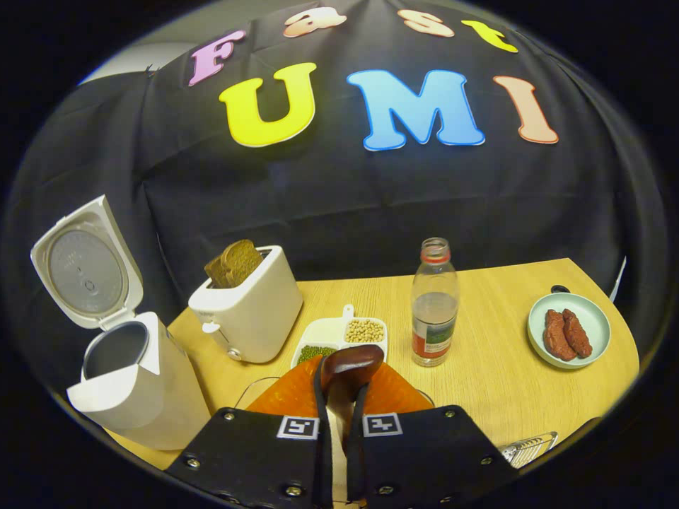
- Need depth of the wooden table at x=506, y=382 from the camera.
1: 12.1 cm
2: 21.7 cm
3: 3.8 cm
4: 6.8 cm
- 2: 21.7 cm
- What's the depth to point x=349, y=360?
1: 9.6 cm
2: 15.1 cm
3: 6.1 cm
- 1: 9.6 cm
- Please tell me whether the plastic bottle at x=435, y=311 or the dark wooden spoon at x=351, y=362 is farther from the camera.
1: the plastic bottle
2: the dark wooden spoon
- 1: the plastic bottle
